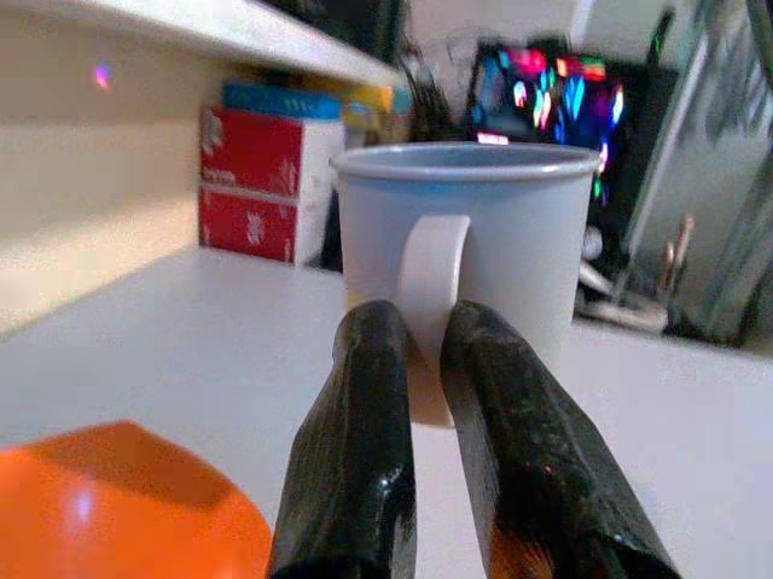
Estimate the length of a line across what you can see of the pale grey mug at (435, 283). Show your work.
Real size ~ 6.6 cm
Edges: (346, 283), (575, 283)
Apparent size = 575 - 346 = 229 px
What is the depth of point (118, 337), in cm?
48.0
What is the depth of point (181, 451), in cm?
27.2
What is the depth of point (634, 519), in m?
0.057
